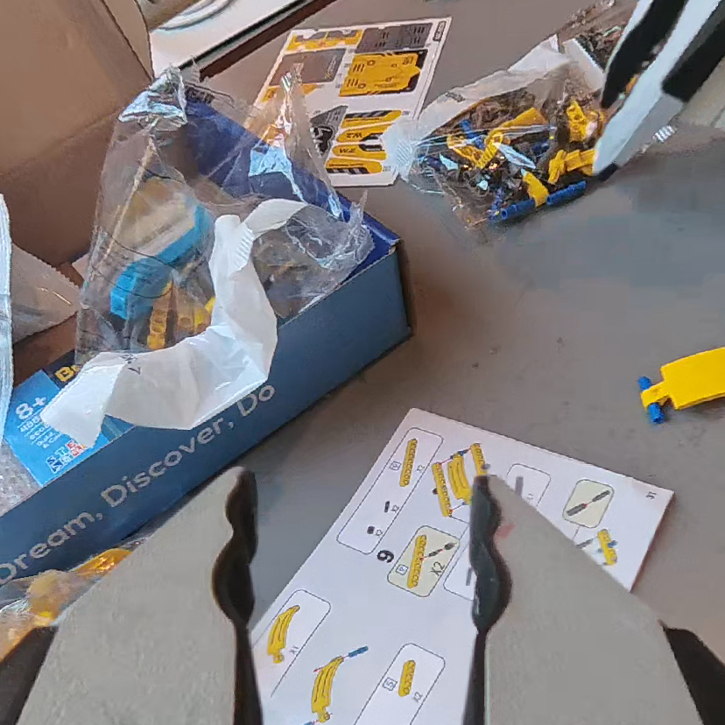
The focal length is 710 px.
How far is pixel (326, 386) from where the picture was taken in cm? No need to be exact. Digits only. 36
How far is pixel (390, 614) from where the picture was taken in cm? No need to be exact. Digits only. 27
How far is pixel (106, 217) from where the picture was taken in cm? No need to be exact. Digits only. 31
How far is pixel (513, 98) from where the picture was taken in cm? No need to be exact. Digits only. 47
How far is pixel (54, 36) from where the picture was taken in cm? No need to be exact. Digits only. 47
